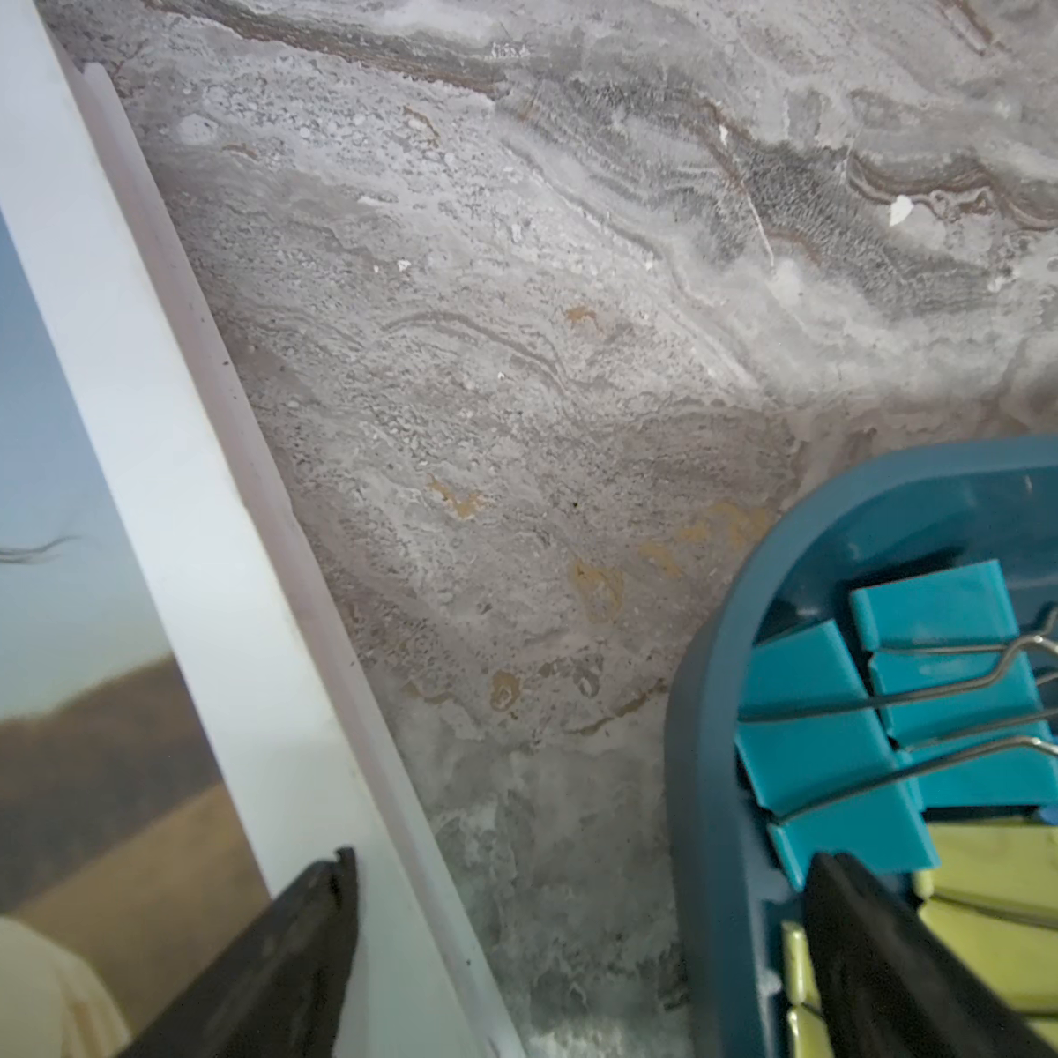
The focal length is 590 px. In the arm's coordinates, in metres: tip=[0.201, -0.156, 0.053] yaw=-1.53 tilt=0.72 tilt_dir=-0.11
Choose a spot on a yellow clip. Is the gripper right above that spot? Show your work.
Yellow clip: pixel (1024, 917)
Spot straight below the gripper: (561, 808)
Offset right in the image ≈ 0.094 m
Offset up in the image ≈ -0.019 m
Image right, in the arm's axes = (cos(yaw), sin(yaw)) = (cos(-1.53), sin(-1.53)) = (0.041, -0.999)
Image up, in the arm's axes = (-sin(yaw), cos(yaw)) = (0.999, 0.041)
Move = offset right * image right + offset up * image up = 0.094 * (0.041, -0.999) + (-0.019) * (0.999, 0.041) = (-0.015, -0.095) m
Target = tip + move = (0.201, -0.156) + (-0.015, -0.095) = (0.186, -0.251) m
Length of the move = sqrt((-0.015)^2 + (-0.095)^2) = 0.096 m
Lined up (within 0.02 m)? 0.096 >= 0.02, so no
